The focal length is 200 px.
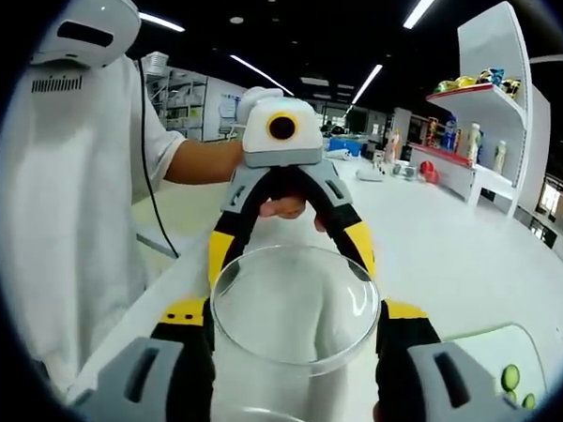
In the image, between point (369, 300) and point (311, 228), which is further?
point (311, 228)

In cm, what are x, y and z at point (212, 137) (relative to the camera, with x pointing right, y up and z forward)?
(-217.9, 226.2, 559.9)

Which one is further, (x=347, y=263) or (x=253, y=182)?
(x=253, y=182)

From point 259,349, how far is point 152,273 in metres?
0.329

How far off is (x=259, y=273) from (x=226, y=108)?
674.3cm

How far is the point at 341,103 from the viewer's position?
5517 millimetres

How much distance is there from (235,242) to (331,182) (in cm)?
10.2

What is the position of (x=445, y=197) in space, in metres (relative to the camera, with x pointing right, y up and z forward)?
(0.598, 0.047, 0.543)

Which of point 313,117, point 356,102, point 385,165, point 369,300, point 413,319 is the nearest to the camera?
point 413,319

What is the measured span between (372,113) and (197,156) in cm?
667.8

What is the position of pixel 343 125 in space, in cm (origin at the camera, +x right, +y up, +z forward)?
(199.7, 281.0, 579.7)

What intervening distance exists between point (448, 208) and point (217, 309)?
2.092 feet

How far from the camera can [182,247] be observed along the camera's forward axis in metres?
0.381

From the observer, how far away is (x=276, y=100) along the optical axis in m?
0.159

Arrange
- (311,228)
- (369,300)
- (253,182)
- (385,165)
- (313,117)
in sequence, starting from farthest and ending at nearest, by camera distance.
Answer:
(385,165), (311,228), (253,182), (313,117), (369,300)

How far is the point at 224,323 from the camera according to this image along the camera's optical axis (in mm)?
103

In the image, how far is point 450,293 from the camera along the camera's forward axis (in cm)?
15.8

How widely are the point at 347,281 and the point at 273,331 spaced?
0.063 m

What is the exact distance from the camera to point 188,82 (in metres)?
3.694

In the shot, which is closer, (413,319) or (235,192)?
(413,319)

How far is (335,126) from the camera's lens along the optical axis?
5887mm

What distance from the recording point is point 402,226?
1.038ft

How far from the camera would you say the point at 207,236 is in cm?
24.9
